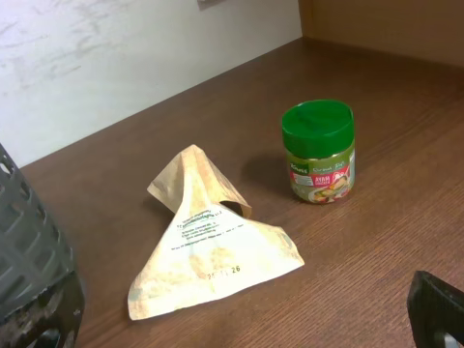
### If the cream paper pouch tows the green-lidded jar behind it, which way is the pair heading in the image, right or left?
Left.

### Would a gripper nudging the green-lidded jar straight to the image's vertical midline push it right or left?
Left.

